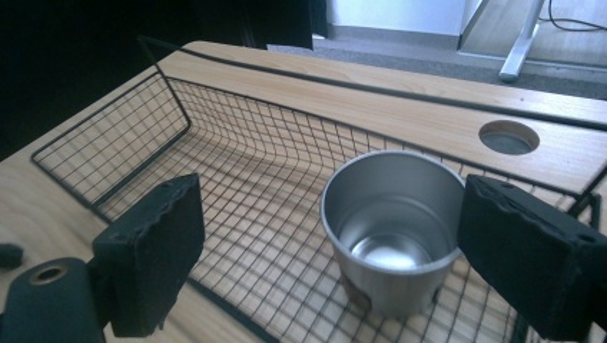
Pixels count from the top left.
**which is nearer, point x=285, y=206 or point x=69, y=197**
point x=285, y=206

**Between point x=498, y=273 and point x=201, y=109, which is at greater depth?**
point x=201, y=109

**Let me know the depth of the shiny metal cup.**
224 mm

